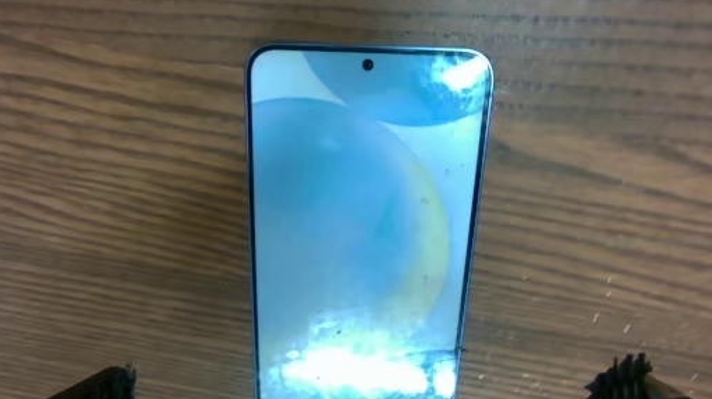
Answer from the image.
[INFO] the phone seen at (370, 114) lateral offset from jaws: 0.6 cm right
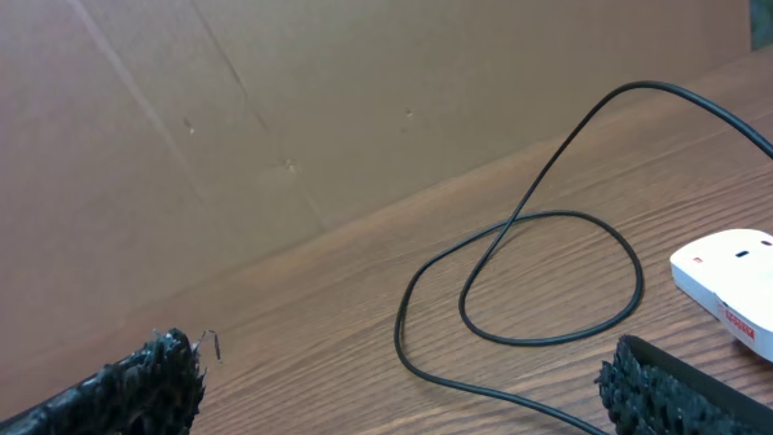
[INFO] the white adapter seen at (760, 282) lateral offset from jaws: 18.8 cm right
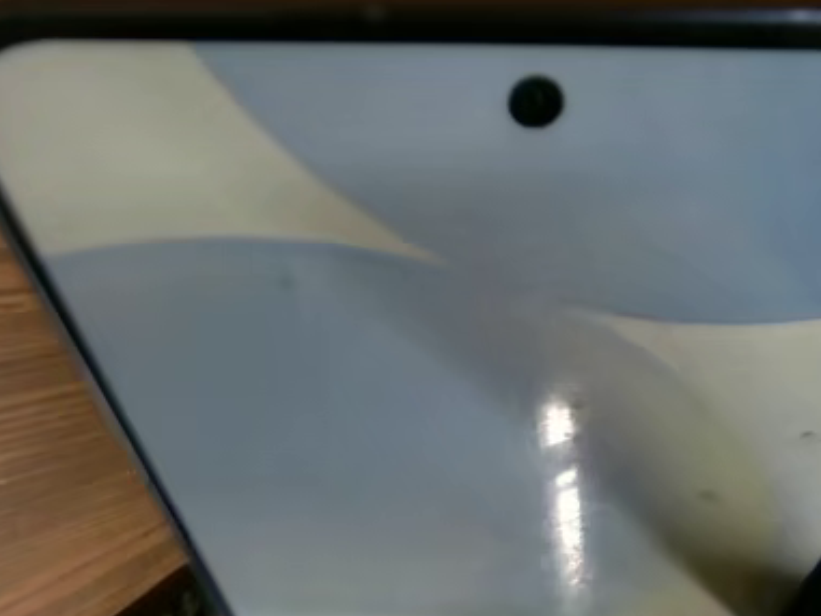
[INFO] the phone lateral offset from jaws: 0.7 cm right
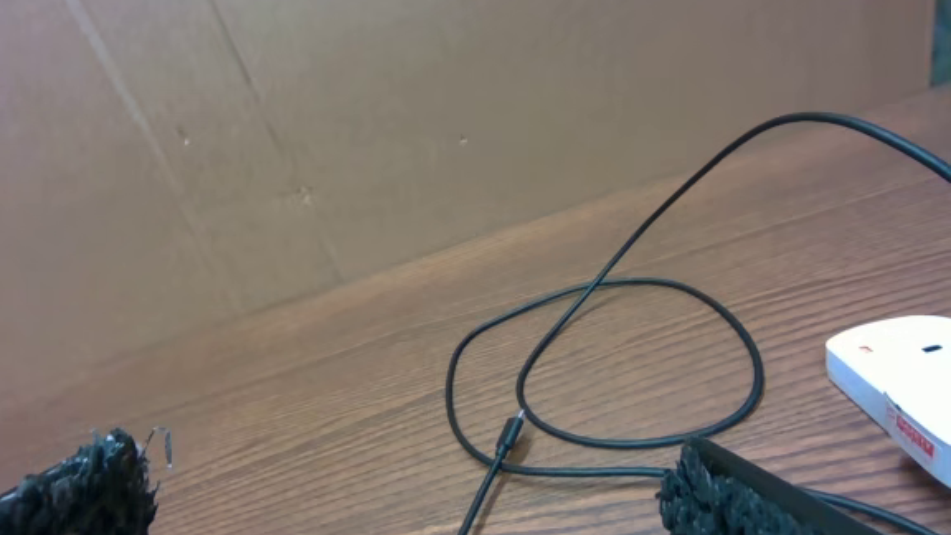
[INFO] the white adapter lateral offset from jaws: 23.8 cm right
